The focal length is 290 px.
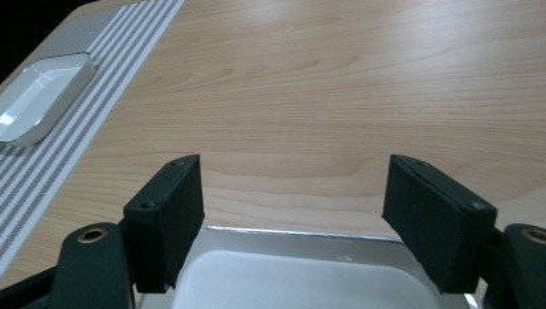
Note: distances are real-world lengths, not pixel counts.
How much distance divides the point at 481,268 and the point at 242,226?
0.444 ft

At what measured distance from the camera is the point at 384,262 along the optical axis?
141mm

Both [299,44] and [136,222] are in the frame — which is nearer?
[136,222]

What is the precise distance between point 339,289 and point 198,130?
16.9 centimetres

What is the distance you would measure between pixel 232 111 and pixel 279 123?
0.05 meters

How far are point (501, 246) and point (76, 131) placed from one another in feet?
1.22

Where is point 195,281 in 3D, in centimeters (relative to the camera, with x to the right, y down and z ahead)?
(-4.5, 7.4, 16.6)

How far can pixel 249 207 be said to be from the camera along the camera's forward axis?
0.19 m

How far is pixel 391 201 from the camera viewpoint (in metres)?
0.10

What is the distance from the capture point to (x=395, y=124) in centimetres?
18.7

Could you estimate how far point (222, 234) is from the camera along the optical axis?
0.521 ft

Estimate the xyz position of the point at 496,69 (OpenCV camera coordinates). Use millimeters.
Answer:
(144, -55, 185)

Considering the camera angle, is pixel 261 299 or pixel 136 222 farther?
pixel 261 299

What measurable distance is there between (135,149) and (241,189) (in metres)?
0.12

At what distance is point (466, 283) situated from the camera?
70 millimetres

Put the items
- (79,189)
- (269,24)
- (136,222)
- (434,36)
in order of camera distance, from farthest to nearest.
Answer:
(269,24) → (79,189) → (434,36) → (136,222)

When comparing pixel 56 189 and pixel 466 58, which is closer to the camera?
pixel 466 58

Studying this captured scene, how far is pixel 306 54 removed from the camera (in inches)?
10.07

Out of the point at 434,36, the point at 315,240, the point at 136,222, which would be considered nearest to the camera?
the point at 136,222

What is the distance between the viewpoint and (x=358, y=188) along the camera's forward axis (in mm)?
172

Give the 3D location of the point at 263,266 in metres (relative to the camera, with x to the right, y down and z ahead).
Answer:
(-0.005, 0.062, 0.159)

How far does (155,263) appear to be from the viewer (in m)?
0.07

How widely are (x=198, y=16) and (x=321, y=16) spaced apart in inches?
6.94
